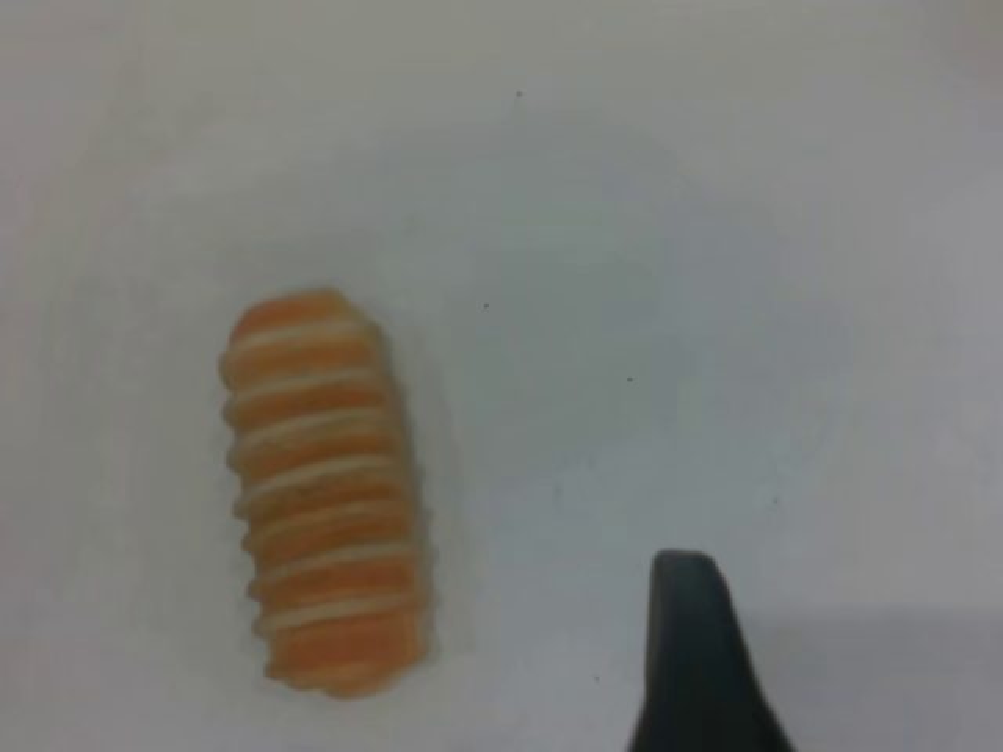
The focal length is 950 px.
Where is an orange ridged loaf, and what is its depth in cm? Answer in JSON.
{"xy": [328, 494], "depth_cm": 32.2}
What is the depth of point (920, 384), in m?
0.342
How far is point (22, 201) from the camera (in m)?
0.439
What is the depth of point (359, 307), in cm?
39.1
